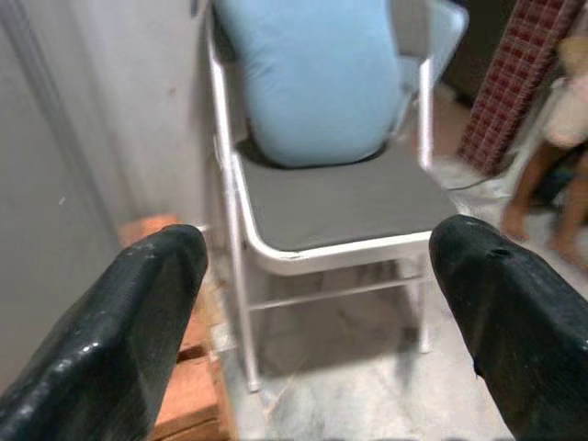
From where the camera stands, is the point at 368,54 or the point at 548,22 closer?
the point at 368,54

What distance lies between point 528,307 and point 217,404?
0.640m

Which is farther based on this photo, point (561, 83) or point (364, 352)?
point (561, 83)

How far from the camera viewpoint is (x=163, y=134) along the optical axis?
83.7cm

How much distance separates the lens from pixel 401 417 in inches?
30.88

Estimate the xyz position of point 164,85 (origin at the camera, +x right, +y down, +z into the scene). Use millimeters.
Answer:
(-276, -282, 776)

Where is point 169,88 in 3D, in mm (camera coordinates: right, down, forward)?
(-269, -279, 783)

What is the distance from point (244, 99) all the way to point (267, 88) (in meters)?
0.051

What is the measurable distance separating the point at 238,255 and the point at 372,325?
0.414 m

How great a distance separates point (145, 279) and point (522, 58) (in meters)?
1.467

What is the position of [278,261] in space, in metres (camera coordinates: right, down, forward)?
(-0.029, 0.060, 0.567)

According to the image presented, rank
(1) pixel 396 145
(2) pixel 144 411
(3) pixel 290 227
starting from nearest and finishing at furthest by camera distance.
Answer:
(2) pixel 144 411, (3) pixel 290 227, (1) pixel 396 145

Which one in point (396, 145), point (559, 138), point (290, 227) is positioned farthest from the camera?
point (559, 138)

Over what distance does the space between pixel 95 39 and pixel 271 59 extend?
332mm

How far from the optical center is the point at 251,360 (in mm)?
791

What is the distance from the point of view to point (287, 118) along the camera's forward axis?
67.2cm

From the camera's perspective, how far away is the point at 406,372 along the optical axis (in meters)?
0.852

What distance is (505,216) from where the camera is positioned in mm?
1242

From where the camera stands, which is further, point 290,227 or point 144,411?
point 290,227

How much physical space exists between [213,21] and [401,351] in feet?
2.615

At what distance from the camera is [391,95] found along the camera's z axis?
708 mm

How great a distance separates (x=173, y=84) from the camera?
780 mm

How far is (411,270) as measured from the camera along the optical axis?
1.061m
